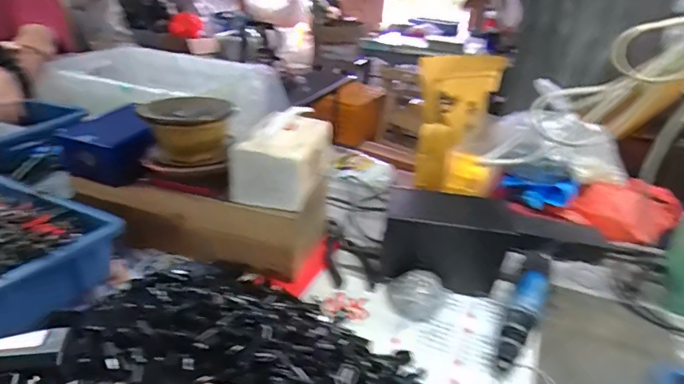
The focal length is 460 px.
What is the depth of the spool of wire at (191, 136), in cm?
59.4
